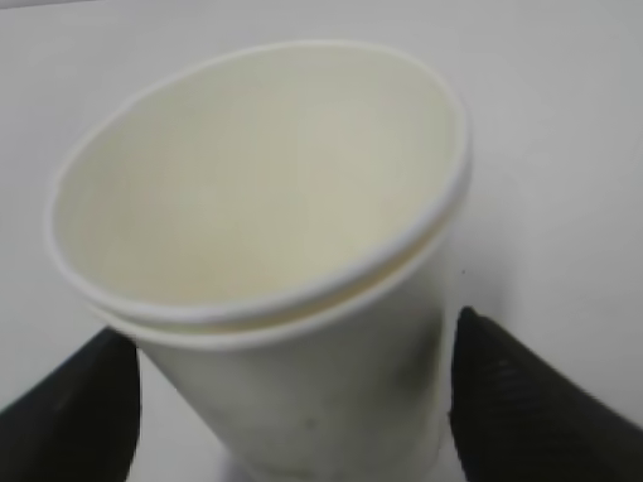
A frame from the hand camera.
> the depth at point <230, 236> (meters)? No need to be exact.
roughly 0.14 meters
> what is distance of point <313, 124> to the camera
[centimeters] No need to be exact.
roughly 13 centimeters
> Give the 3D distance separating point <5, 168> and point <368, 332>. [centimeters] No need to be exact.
roughly 26 centimeters
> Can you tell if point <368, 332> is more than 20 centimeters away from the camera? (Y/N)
N
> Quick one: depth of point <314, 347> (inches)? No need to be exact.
roughly 4 inches
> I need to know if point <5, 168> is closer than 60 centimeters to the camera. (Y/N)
Y
